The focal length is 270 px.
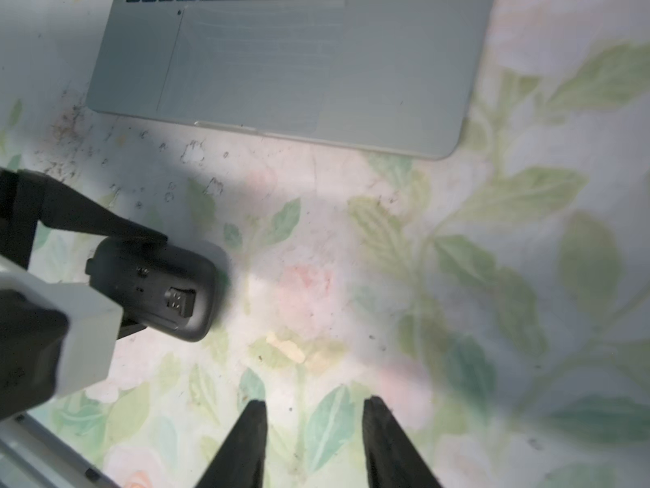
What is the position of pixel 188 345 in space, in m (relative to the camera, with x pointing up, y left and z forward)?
(-0.072, 0.104, 0.199)

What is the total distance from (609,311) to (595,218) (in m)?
0.04

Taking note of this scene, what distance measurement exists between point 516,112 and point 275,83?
152mm

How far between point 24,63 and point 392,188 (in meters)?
0.42

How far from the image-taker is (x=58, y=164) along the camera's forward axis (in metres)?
0.25

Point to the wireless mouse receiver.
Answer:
(180, 301)

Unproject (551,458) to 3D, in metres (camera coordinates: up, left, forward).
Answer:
(-0.101, -0.113, 0.143)

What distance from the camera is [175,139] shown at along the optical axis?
22.2 cm

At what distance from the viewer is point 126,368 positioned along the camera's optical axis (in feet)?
0.69

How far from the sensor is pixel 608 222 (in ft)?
0.49

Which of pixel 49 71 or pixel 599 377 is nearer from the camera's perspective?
pixel 599 377

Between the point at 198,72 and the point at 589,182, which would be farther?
the point at 198,72

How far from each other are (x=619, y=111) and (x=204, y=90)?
25.7 centimetres

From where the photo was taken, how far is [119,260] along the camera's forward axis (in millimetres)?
186

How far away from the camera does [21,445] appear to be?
0.740 feet

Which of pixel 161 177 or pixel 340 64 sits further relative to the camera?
pixel 161 177

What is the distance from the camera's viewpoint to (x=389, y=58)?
0.18 metres

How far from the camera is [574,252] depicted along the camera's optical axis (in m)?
0.15
